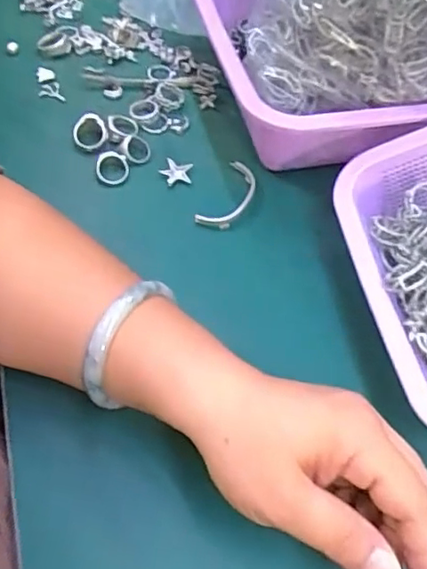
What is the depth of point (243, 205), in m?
0.424
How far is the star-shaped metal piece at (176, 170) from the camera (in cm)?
43.7
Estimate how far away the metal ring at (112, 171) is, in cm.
42.9
